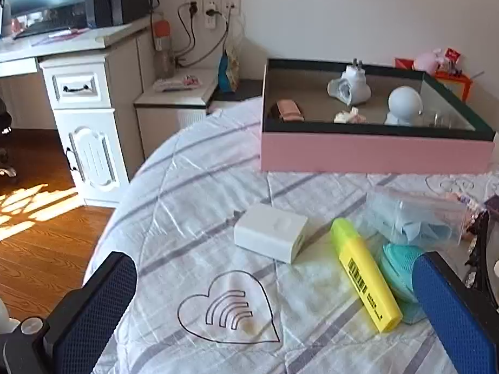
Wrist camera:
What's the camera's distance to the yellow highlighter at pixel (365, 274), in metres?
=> Roughly 0.217 m.
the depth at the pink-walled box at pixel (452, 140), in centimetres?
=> 33.9 cm from the camera.
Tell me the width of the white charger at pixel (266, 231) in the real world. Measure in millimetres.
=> About 53 mm across.
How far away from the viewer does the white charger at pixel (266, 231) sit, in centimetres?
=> It's about 25.2 cm away.
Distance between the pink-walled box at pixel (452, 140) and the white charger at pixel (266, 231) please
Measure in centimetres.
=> Around 23.9 cm, point to point.
